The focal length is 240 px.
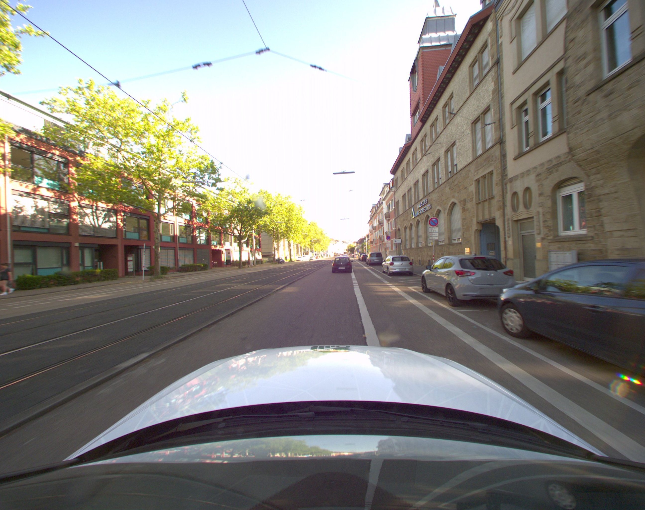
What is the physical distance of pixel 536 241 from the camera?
949cm

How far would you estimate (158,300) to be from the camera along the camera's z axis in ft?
28.2

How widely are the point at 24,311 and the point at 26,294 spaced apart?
25.3 feet

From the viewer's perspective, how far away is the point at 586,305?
10.1ft

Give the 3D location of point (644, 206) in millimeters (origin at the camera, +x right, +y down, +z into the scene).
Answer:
(7696, -1136, 5856)

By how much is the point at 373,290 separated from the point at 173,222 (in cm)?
2923

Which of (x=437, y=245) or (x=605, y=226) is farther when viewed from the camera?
(x=437, y=245)

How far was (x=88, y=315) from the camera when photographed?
668 centimetres

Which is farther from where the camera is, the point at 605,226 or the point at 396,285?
the point at 396,285

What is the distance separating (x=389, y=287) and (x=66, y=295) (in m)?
17.5

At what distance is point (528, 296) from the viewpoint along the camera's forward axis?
403cm

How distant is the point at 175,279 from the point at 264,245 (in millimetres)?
48928

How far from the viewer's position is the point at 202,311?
6.38m

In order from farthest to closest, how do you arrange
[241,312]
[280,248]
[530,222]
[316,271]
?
[280,248] > [316,271] > [530,222] > [241,312]

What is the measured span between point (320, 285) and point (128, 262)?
21053 mm

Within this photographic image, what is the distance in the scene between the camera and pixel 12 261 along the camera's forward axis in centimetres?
1520

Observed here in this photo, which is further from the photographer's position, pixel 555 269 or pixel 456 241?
pixel 456 241

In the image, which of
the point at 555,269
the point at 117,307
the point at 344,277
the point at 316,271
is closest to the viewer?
the point at 555,269

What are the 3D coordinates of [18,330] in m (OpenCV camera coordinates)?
(-6.83, 1.67, 5.34)

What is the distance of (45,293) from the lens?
45.2 ft

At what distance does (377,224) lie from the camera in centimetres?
5466

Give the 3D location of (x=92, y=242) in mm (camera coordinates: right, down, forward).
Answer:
(-19597, -922, 20161)

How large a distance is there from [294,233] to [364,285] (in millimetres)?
47722
